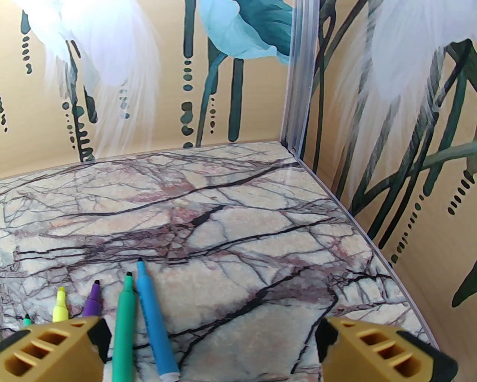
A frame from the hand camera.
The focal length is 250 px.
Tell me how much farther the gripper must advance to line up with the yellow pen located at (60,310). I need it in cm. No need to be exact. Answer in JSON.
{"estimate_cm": 4}
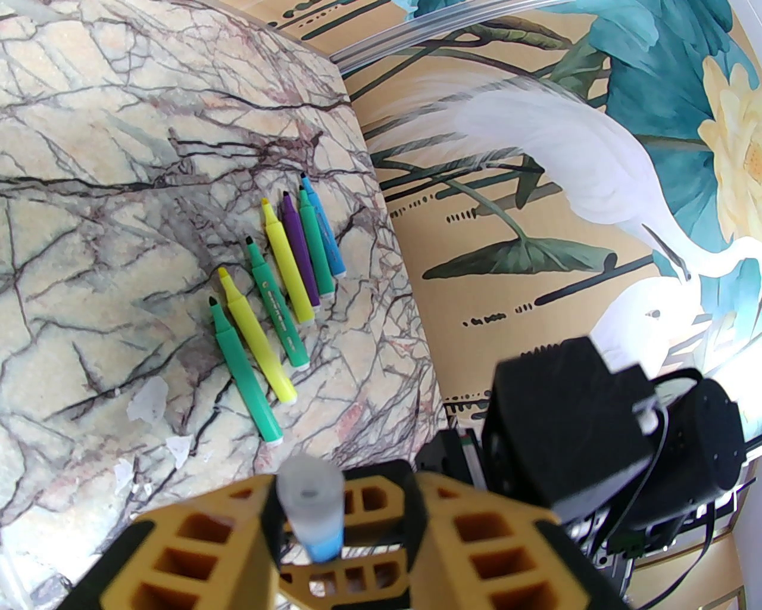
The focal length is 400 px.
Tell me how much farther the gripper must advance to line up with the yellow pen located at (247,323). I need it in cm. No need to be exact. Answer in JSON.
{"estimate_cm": 19}
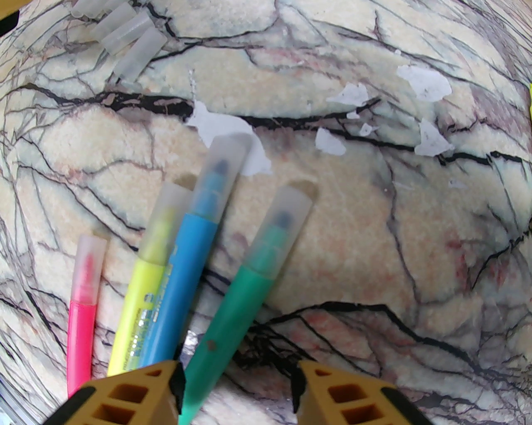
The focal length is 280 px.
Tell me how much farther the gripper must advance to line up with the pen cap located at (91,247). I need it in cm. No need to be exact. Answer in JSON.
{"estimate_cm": 5}
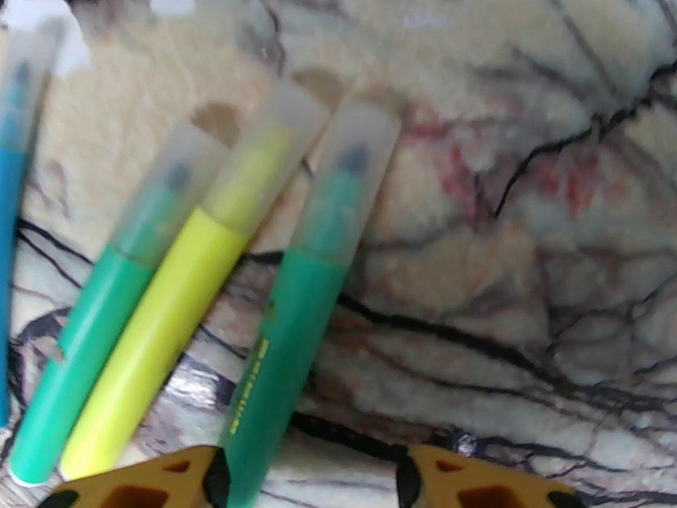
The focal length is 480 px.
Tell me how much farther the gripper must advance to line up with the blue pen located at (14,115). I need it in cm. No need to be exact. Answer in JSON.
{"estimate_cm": 6}
